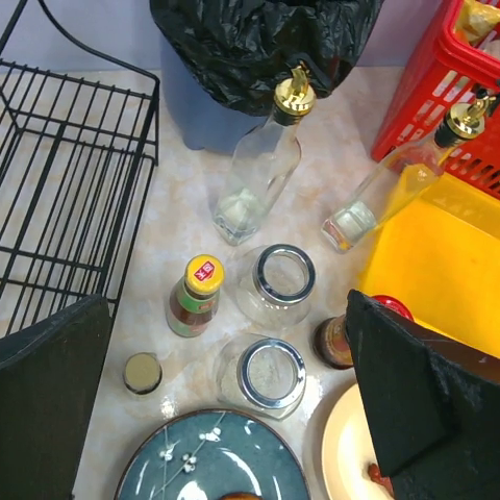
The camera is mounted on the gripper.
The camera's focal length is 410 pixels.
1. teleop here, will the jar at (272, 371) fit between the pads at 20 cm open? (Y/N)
Y
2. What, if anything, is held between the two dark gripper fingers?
Nothing appears to be held.
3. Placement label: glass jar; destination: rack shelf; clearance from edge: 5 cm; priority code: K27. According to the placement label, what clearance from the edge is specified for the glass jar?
The specified clearance from the edge is 5 cm.
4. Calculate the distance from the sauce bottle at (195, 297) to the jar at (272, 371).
~11.9 cm
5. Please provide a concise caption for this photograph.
A gripper is positioned above a pale surface with glass bottles, jars, plates, a wire rack and plastic containers.
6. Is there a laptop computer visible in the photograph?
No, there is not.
